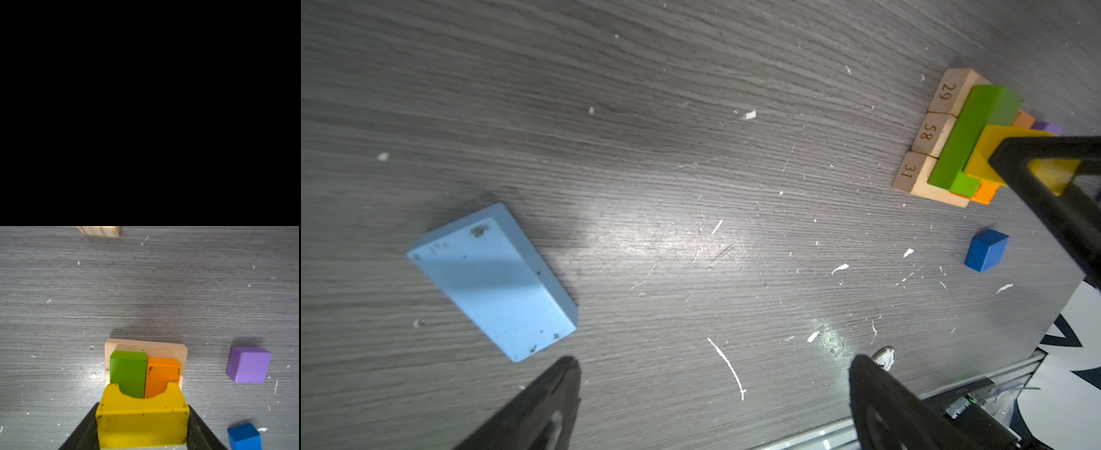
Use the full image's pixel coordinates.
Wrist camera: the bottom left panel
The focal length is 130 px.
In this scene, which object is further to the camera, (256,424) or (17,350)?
(256,424)

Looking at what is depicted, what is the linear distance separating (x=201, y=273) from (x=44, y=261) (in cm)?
13.5

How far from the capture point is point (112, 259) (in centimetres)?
10.7

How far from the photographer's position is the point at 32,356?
0.13 meters

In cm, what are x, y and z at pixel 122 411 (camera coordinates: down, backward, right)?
(3.9, -7.1, -1.5)

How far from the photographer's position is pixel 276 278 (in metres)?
0.12

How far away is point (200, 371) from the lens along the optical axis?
0.14 meters

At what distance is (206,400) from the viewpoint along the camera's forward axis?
0.15m

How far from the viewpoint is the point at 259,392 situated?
0.14m

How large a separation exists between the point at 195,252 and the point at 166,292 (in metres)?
0.04

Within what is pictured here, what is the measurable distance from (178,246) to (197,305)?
50mm

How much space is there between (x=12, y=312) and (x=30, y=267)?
0.144 feet

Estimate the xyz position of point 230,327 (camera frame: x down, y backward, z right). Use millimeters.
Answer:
(-9, -126, 80)

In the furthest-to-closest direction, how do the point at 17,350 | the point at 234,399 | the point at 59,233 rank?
the point at 234,399, the point at 17,350, the point at 59,233

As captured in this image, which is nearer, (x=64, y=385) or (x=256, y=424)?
(x=64, y=385)

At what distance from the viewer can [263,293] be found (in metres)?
0.12

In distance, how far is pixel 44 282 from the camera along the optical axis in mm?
110
